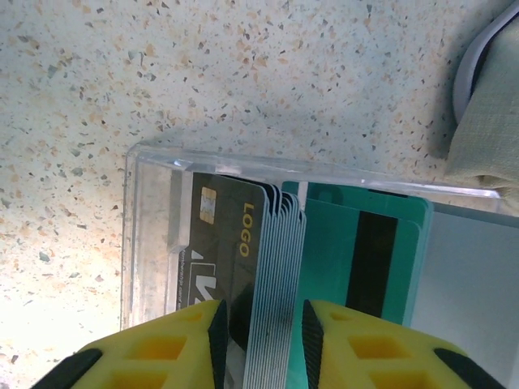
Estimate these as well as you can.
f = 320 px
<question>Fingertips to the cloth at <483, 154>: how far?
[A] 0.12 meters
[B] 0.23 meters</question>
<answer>[A] 0.12 meters</answer>
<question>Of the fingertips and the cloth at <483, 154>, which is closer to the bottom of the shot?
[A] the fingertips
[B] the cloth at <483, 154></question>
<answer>[A] the fingertips</answer>
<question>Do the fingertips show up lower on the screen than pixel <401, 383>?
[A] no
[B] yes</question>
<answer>[A] no</answer>
